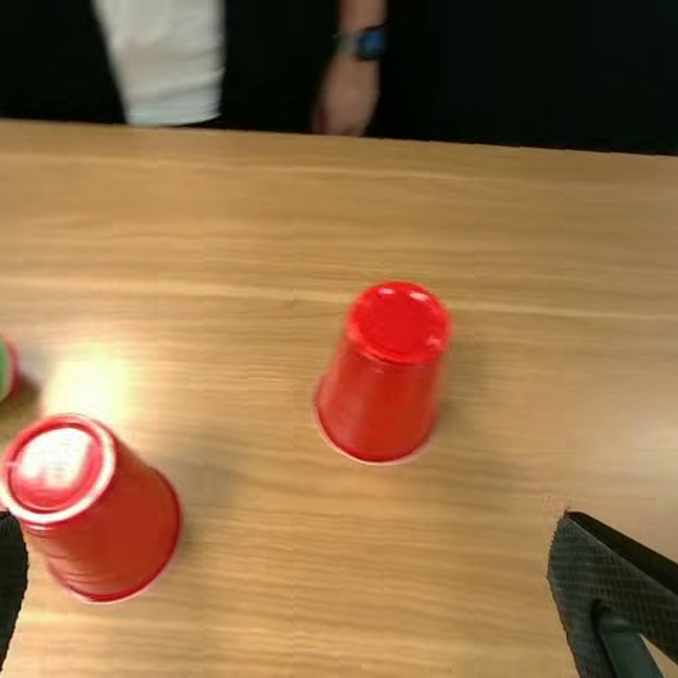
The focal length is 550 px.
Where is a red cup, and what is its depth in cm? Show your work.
Position in the image: (98, 509)
Opposite edges: (45, 556), (132, 453)
Span in pixels = √((132 - 45)² + (556 - 453)²) = 135 px
True span ≈ 6.9 cm
Depth = focal length × true span / span in pixels = 550 × 6.9 / 135 = 28.1 cm
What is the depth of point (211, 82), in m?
0.64
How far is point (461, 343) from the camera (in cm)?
45.9
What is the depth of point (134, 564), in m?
0.33
